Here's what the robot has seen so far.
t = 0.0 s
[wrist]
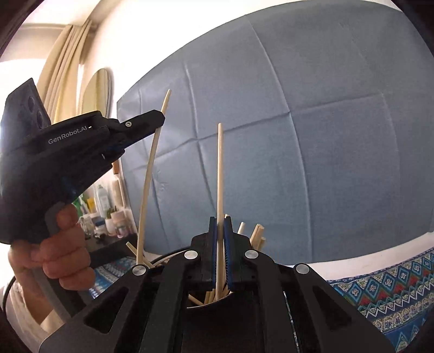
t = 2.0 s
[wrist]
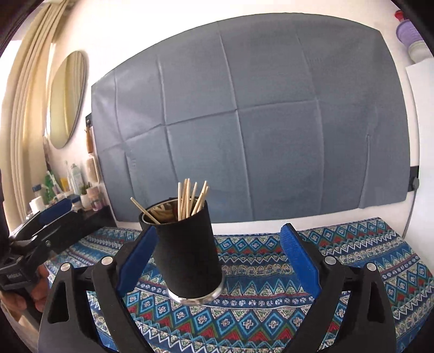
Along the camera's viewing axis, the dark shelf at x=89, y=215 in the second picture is 53.7 centimeters out.
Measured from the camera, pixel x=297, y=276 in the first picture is 6.1 centimeters away.
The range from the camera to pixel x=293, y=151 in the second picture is 38.0 centimeters.
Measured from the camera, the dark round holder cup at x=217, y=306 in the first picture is 8.0 centimeters away.
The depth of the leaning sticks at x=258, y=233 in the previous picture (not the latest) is 12.9 centimeters.
